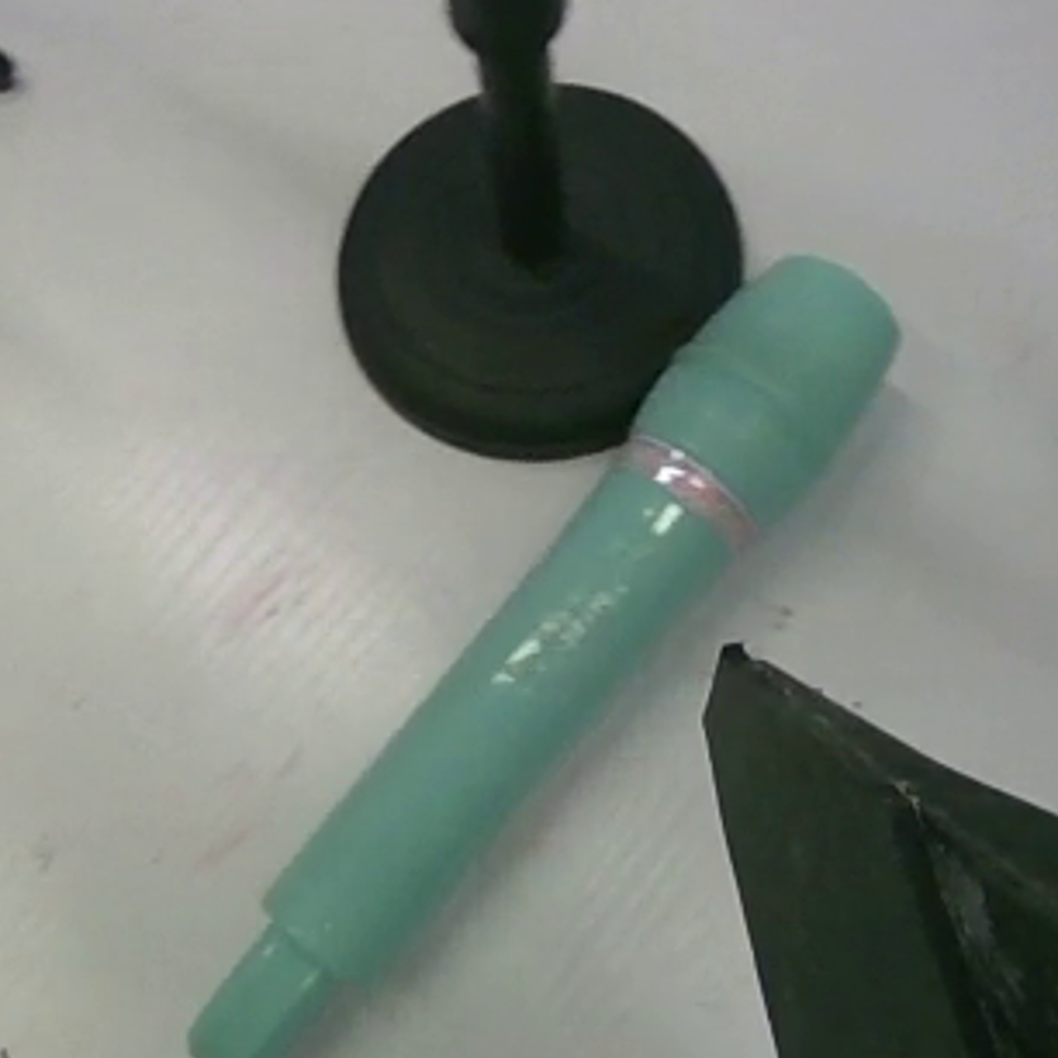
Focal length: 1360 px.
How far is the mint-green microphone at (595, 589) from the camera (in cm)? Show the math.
Real span ≈ 23.2 cm
Opposite edges: (190, 1050), (864, 285)
Span in pixels = √((864 − 190)² + (1050 − 285)²) = 1020 px
Depth = focal length × real span / span in pixels = 1360 × 23.2 / 1020 = 30.9 cm
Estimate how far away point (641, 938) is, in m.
0.31
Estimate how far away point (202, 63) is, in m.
0.42
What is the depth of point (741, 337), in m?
0.32
